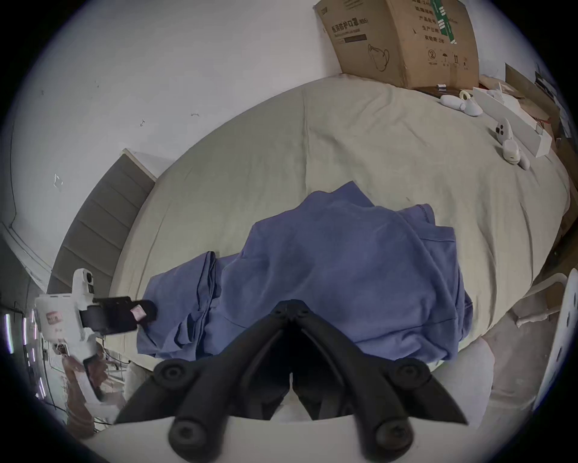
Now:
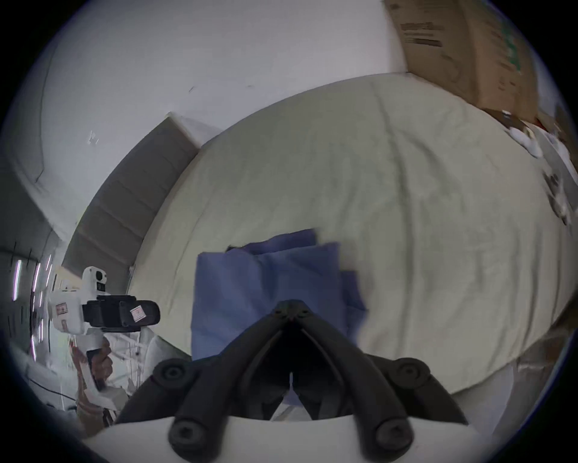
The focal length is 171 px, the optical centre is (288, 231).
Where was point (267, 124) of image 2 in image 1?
[207, 150]
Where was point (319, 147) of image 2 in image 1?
[241, 164]
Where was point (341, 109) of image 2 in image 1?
[267, 123]
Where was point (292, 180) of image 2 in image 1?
[216, 199]
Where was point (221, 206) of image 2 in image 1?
[166, 234]
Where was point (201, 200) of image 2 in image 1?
[154, 230]
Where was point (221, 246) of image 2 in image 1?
[166, 268]
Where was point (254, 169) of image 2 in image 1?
[191, 195]
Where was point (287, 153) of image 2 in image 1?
[216, 175]
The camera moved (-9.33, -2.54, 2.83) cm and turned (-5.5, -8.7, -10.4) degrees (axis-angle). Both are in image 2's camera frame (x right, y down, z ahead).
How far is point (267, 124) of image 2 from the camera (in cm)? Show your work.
Match in image 1: (207, 150)
Lens distortion: too large to triangulate
Depth ≈ 61.0 cm
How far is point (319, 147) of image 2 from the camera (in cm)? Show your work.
Match in image 1: (241, 164)
Lens distortion: too large to triangulate
Depth ≈ 35.8 cm
